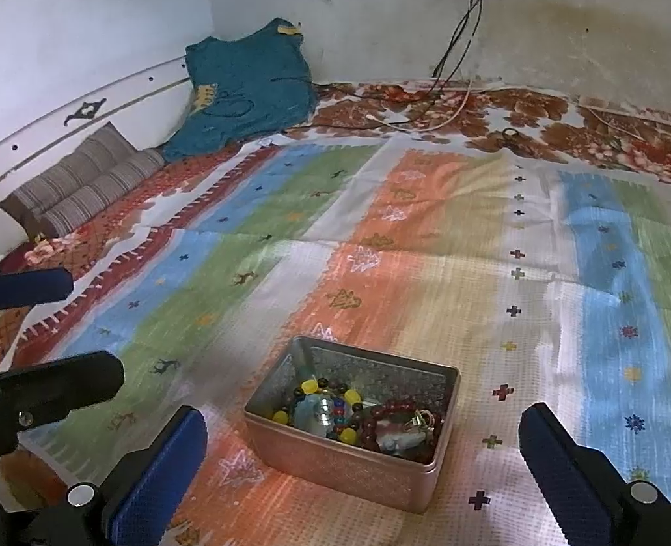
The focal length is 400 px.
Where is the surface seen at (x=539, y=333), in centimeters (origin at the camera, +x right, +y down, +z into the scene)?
(20.9, 6.0, 37.1)

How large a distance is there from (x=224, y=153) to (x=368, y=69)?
1.764 ft

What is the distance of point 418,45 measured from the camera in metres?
1.018

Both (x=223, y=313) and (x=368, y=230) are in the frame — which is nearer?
(x=223, y=313)

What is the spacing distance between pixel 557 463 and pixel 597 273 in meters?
0.447

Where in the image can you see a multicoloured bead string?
(312, 392)

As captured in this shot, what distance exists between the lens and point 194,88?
120.2cm

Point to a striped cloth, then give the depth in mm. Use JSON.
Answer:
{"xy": [664, 333], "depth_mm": 337}

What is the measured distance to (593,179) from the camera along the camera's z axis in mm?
647

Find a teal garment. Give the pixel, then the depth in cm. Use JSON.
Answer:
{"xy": [247, 79], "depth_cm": 108.5}

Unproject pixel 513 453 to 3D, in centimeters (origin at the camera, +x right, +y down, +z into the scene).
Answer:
(13.5, 13.8, 26.4)

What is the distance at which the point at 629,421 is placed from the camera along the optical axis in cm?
27.2

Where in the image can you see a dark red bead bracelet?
[390, 413]

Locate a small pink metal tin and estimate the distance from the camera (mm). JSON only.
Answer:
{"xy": [436, 399], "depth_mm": 300}

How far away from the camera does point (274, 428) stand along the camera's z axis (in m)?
0.258

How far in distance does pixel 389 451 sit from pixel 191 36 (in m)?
1.408

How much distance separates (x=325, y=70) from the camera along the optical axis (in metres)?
1.195

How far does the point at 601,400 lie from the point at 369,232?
14.81 inches

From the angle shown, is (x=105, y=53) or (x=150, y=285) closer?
(x=150, y=285)

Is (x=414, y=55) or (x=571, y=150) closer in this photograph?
(x=571, y=150)

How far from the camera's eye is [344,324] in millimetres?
429

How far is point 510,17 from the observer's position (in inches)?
33.32
